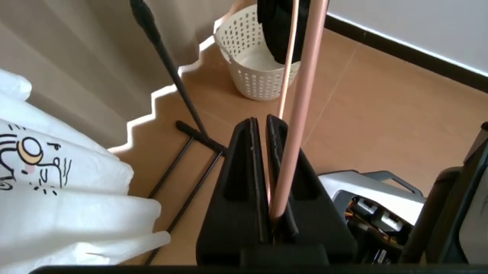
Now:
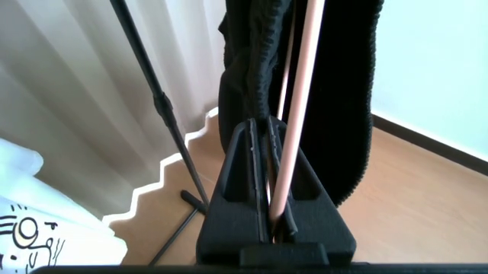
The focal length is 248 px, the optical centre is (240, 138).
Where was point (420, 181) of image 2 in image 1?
[409, 98]
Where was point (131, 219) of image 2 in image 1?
[129, 150]
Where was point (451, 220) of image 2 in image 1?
[434, 132]
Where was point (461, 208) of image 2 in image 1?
[445, 121]
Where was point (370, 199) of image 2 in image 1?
[359, 118]
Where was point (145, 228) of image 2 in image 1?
[145, 158]
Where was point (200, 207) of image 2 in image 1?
[196, 135]
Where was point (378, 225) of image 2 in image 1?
[366, 141]
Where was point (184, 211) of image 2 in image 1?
[181, 141]
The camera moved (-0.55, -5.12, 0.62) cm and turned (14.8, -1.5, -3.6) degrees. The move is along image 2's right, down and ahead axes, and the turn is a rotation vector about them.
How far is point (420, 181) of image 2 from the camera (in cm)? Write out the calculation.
Same point in image 1: (409, 98)
Lens distortion: small
With the camera's turn undone = (409, 98) rotated by (-14.8, 1.5, 3.6) degrees = (418, 173)
Parallax in y = 173 - 181 = -8 px, too small to triangulate
Depth by eye ~ 139.8 cm
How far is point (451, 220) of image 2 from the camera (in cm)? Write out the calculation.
Same point in image 1: (434, 132)
Lens distortion: small
With the camera's turn undone = (434, 132) rotated by (-14.8, 1.5, 3.6) degrees = (450, 211)
Parallax in y = 211 - 220 = -9 px, too small to triangulate
Depth by eye ~ 125.5 cm
